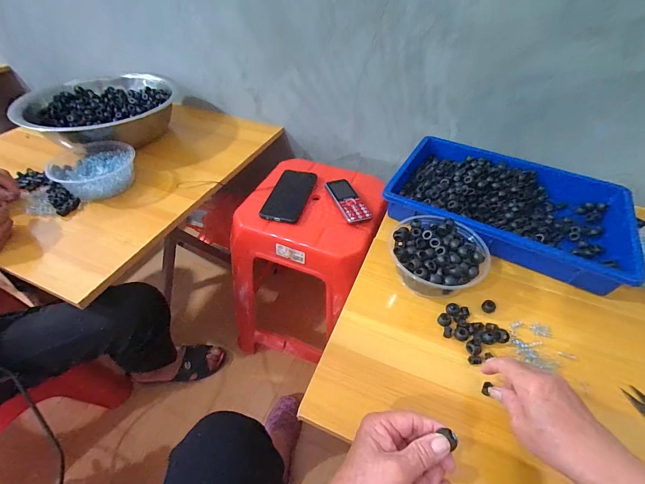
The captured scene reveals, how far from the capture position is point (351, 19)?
59.3 centimetres

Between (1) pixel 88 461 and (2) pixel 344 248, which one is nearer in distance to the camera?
(2) pixel 344 248

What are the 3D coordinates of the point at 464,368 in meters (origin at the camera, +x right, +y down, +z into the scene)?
(0.171, 0.152, 0.374)

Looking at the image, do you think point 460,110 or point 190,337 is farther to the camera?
point 190,337

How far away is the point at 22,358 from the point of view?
48.7cm

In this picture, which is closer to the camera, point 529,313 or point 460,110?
point 529,313

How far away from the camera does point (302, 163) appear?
725 millimetres

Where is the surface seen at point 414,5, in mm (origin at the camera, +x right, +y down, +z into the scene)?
(162, -417, 547)

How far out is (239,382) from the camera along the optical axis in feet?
2.810

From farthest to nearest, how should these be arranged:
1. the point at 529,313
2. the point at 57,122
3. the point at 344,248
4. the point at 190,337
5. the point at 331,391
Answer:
the point at 190,337 > the point at 57,122 > the point at 344,248 > the point at 529,313 > the point at 331,391

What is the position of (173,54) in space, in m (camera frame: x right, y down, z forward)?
(-0.393, -0.493, 0.816)

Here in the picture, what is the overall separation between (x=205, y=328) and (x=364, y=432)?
0.783 m

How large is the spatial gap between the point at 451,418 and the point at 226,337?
77.0cm

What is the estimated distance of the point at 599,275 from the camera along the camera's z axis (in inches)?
16.93

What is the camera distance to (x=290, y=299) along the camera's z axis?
1.090 meters

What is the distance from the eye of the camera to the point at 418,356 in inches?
15.44

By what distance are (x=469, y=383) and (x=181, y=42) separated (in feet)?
3.129

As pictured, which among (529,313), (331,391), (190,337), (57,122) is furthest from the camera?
(190,337)

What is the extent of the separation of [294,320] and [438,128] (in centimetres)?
75.7

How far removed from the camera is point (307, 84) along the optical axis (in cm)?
71.4

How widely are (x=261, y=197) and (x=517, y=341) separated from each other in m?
0.495

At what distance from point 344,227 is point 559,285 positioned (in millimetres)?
349

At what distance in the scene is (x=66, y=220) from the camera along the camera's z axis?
57.7 cm
